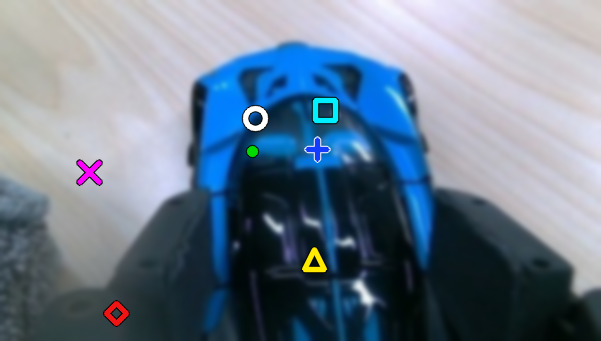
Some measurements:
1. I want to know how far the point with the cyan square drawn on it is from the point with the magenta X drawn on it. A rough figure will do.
about 8 cm
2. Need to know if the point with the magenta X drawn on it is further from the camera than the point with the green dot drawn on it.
yes
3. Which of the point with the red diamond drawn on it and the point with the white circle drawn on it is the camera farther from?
the point with the white circle drawn on it
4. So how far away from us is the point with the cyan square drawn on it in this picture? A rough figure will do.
about 11 cm
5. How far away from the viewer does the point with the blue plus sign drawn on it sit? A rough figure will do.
about 10 cm
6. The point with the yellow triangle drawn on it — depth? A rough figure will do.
about 8 cm
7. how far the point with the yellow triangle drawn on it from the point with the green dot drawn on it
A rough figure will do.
about 3 cm
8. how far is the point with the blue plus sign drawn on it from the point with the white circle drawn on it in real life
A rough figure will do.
about 2 cm
